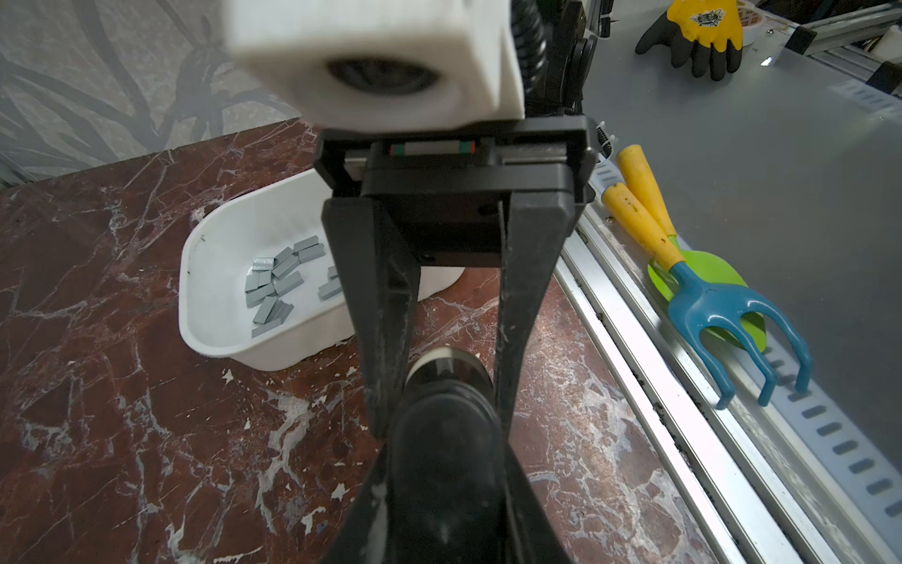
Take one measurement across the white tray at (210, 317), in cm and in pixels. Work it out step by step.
Actual span ≈ 16.4 cm
Opposite edges: (244, 195), (273, 370)
Span in pixels = √((273 − 244)² + (370 − 195)²) = 177 px
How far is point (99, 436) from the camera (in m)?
0.259
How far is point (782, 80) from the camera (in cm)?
43.9
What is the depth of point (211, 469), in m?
0.237
